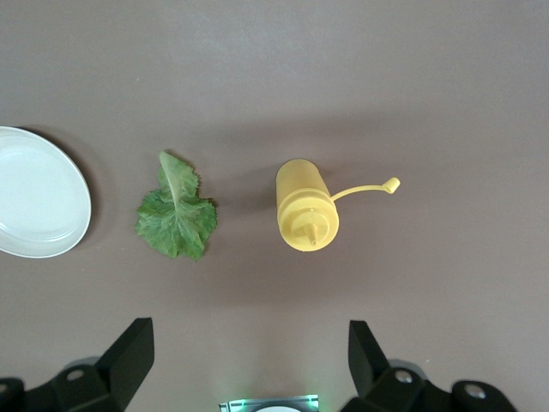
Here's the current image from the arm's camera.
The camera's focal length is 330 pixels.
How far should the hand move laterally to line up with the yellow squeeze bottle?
Right 1.7 inches.
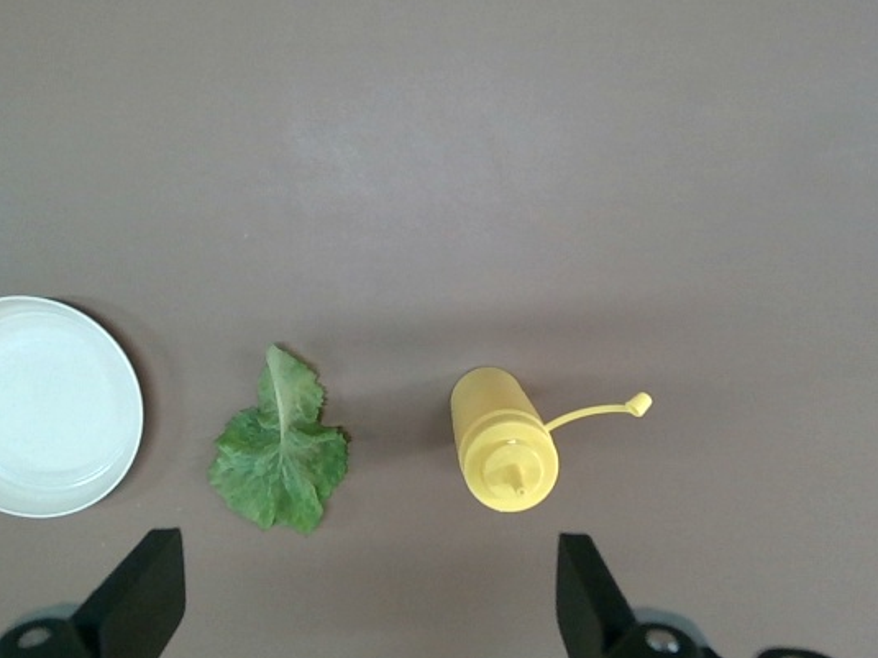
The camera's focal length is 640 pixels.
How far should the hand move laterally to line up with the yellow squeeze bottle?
Right 2.7 inches.
